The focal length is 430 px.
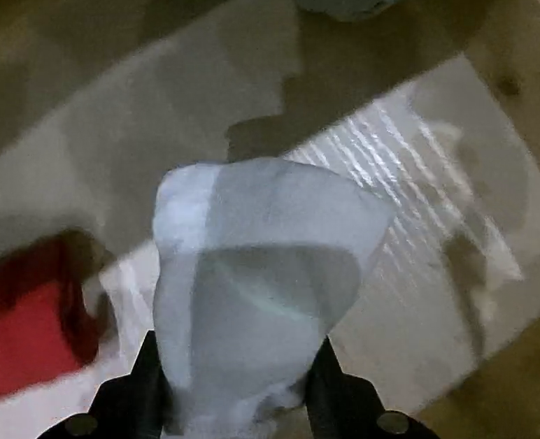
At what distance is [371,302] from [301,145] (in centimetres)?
8.1

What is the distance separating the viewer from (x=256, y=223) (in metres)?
0.10

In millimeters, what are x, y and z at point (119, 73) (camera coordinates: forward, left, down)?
(213, 79, -79)

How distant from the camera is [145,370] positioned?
95mm

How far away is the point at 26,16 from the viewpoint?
0.22 m

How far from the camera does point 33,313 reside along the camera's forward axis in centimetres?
16.7

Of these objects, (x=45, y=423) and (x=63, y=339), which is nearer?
(x=63, y=339)

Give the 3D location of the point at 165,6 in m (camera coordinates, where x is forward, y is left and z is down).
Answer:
(0.215, 0.056, -0.119)

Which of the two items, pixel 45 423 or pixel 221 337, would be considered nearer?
pixel 221 337

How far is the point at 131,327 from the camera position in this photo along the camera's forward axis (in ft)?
0.66

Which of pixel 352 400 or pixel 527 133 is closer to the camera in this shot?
pixel 352 400

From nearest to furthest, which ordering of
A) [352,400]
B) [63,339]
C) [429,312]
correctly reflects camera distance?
[352,400] < [63,339] < [429,312]

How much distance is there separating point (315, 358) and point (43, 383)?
0.15 m

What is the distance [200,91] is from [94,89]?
0.06 meters

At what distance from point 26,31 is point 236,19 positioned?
0.13m

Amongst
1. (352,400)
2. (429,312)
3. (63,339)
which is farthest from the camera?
(429,312)

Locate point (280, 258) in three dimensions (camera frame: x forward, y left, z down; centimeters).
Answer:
(10.0, -0.3, 0.9)

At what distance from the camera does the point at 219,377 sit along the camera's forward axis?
0.09 m

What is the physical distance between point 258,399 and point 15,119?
0.694 ft

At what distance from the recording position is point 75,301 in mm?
181

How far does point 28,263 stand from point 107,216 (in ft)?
0.16

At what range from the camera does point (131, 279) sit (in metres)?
0.20

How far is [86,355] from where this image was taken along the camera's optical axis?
0.593ft
